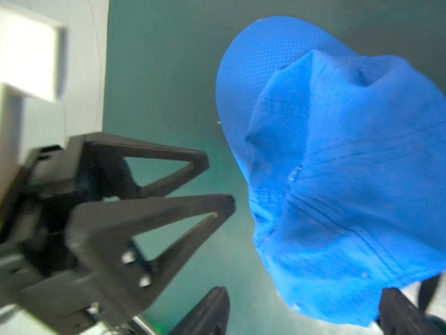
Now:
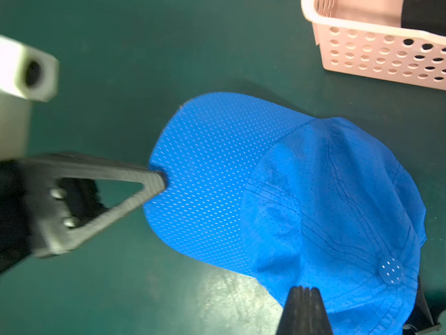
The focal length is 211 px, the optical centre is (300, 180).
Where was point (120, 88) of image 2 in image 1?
[176, 76]
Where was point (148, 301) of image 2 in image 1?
[215, 244]
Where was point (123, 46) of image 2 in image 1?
[174, 42]
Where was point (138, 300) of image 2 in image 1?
[209, 245]
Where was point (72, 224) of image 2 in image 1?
moved
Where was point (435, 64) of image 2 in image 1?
out of view
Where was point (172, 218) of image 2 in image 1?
moved
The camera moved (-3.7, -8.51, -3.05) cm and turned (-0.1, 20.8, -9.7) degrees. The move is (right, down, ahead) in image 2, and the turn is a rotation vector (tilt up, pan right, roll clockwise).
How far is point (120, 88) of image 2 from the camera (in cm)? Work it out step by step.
Same point in image 1: (176, 76)
Lens distortion: small, but non-square pixels can throw off triangulation
Depth by eye ≈ 28.6 cm
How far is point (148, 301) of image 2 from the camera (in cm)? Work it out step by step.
Same point in image 1: (215, 244)
Lens distortion: small, but non-square pixels can throw off triangulation
Depth by eye ≈ 25.8 cm
